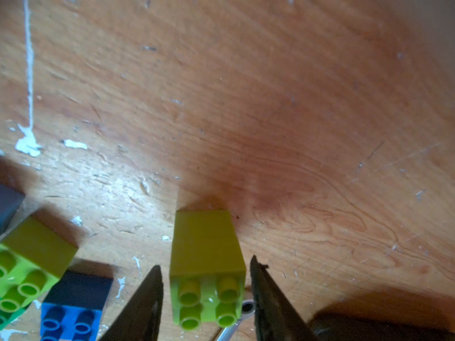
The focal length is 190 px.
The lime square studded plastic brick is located 1.8 cm from the end effector's fingertips.
